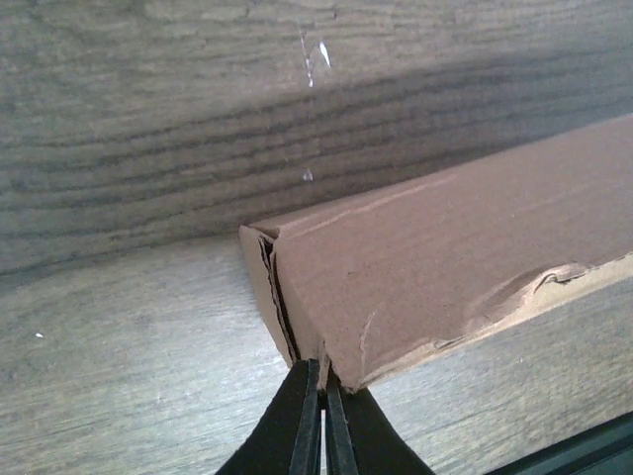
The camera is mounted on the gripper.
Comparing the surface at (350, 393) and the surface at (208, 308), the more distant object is the surface at (208, 308).
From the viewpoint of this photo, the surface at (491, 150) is 22.9 centimetres away.
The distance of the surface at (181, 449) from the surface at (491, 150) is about 23.5 centimetres.
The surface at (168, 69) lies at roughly 18.0 centimetres from the camera.
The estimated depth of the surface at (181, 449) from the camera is 19.0 centimetres.
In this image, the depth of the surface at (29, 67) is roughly 16.5 centimetres.
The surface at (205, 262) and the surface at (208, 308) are 2.3 centimetres apart.
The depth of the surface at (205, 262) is 18.9 centimetres.
